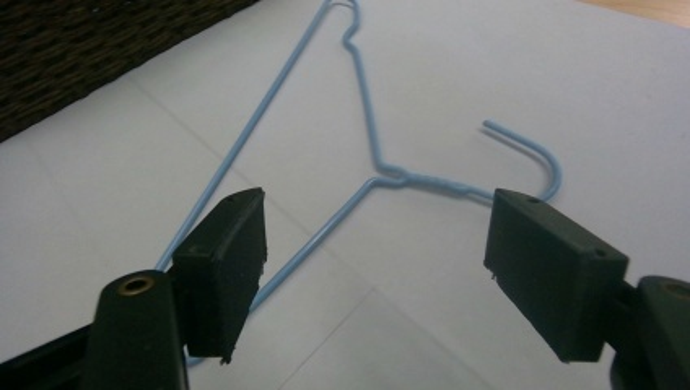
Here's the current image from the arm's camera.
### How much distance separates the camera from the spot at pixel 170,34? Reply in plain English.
I'd estimate 323 millimeters.

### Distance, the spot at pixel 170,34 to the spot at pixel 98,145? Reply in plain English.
128 millimeters

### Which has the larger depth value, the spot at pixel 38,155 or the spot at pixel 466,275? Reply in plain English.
The spot at pixel 38,155 is further away.

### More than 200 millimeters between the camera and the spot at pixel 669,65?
Yes

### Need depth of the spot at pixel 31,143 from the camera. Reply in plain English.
It's about 273 millimeters away.

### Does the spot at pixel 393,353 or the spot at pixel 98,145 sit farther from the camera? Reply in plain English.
The spot at pixel 98,145 is the more distant one.

